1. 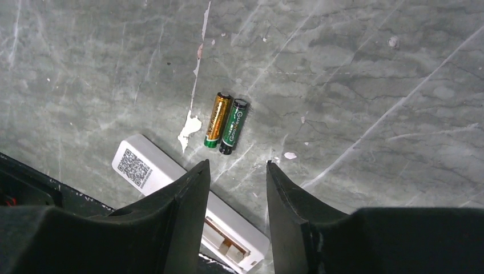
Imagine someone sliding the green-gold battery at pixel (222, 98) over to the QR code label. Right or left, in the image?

left

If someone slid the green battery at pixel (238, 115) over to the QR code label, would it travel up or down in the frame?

down

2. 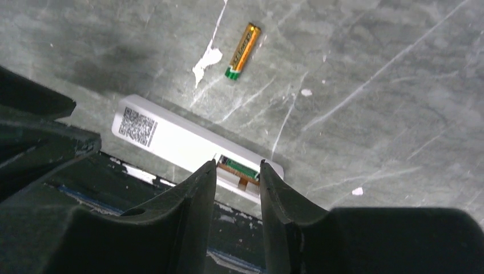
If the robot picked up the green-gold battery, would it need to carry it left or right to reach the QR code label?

left

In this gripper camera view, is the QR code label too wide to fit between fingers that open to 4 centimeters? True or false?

false

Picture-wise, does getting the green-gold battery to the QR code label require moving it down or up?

down

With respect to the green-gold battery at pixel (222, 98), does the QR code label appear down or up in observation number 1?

down

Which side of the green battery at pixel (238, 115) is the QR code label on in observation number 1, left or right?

left

